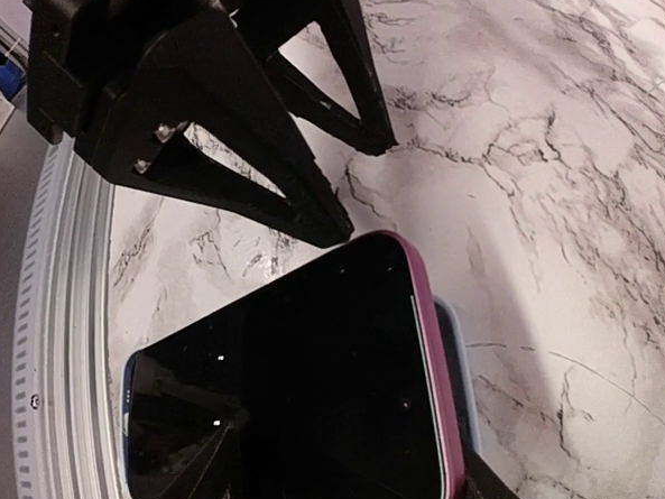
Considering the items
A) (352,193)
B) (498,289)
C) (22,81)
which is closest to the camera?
(498,289)

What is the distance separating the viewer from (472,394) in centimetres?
11.8

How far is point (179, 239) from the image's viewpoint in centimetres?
19.3

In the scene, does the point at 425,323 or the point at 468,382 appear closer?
the point at 425,323

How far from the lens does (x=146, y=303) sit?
7.24 inches

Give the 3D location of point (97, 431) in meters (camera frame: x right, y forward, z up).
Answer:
(-0.127, 0.167, -0.098)

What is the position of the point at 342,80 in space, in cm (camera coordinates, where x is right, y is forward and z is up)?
(0.6, 19.8, 9.3)

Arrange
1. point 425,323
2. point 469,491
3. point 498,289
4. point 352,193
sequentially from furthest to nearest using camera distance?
point 352,193 > point 498,289 > point 425,323 > point 469,491

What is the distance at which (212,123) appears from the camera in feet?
0.26

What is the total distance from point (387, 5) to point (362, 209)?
15.4cm

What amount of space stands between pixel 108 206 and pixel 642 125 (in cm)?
31.1

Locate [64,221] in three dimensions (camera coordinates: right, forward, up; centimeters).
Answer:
(-21.0, 25.3, 2.2)

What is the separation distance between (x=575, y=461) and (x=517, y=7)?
0.23 metres

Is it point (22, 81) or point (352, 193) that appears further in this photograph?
point (22, 81)

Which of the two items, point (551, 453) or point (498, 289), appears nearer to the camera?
point (551, 453)

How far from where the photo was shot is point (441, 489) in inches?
2.67

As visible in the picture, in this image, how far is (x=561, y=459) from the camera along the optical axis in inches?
3.88

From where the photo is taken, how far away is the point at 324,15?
11.3cm

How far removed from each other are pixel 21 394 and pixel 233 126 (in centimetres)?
27.0

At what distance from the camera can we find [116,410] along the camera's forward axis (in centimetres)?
16.4

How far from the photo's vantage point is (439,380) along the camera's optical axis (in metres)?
0.08

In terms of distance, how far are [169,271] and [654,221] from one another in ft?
0.73

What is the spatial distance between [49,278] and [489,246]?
0.934 ft
